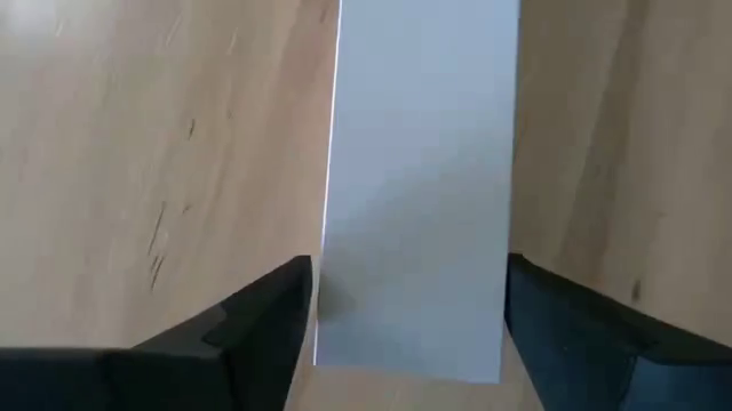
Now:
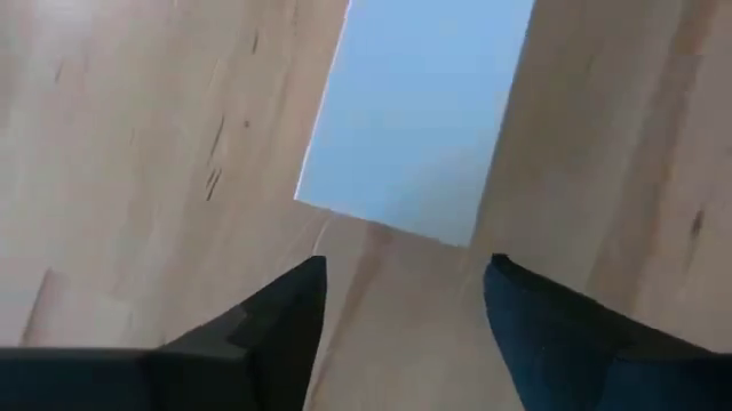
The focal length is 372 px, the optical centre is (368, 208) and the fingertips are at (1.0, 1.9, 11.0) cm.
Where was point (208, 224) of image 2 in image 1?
[153, 311]
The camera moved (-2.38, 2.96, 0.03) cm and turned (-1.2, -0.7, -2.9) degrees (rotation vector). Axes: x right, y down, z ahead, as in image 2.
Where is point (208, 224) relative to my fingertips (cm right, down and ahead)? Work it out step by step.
In image 1: (153, 311)
Lens distortion: small
Corrected for the turn = (153, 311) rotated by (1.2, 0.7, 2.9) degrees = (155, 291)
Disparity in y = 291 − 224 = 67 px
Pixels from centre = 291 − 208 = 83 px
Depth = (focal length × move down − pixels from centre × move ahead) ÷ disparity = (372 × 2.96 − 83 × 0.03) ÷ 67 = (1101.12 − 2.49) ÷ 67 = 1098.63 ÷ 67 = 16.4 cm
Right of the camera = (x − centre x) × depth ÷ focal length = (208 − 368) × 16.4 ÷ 372 = -7.1 cm
Down from the camera = (y − centre y) × depth ÷ focal length = (224 − 208) × 16.4 ÷ 372 = 0.7 cm
Offset = (right, down, depth) − fingertips = (-7.1, 0.7, 16.4) − (1.0, 1.9, 11.0) = (-8.1, -1.2, 5.4) cm
If I closed now, would that point be between the fingertips? no
